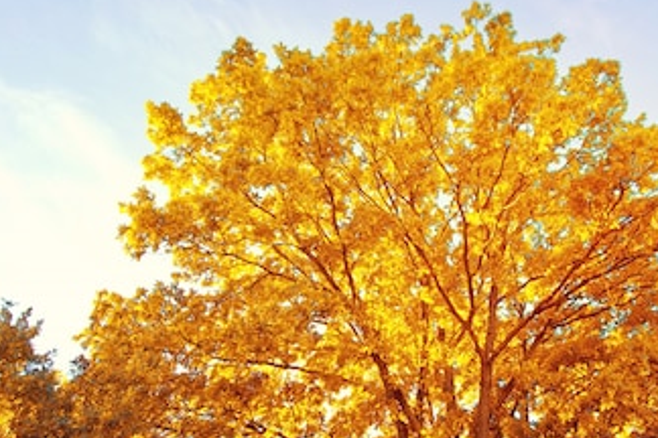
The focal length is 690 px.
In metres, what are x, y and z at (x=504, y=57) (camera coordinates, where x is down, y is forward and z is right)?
(-2.44, 10.21, 2.65)

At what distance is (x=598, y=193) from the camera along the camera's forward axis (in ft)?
31.3

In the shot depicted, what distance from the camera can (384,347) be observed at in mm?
10473

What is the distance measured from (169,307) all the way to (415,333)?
380 centimetres

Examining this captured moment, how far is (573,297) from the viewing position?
10.6 m

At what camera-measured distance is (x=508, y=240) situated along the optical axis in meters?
10.3

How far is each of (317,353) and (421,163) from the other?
11.3 feet

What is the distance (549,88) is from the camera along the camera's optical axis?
33.0 ft

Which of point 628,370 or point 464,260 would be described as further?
point 464,260

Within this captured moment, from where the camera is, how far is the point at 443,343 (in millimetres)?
10729

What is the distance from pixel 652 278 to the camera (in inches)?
385

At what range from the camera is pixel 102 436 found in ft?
30.8

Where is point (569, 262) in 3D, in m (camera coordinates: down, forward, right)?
(0.66, 10.09, 3.67)

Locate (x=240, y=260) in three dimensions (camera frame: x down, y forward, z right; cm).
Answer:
(68, 1138, -137)

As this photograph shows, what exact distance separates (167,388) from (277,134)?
4.09 m

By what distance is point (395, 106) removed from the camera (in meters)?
11.1

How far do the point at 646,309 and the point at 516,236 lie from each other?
2.30 metres

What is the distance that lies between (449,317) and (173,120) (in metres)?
5.50

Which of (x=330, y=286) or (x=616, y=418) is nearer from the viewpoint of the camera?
(x=616, y=418)

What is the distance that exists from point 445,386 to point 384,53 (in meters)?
5.55

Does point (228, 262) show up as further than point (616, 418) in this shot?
Yes
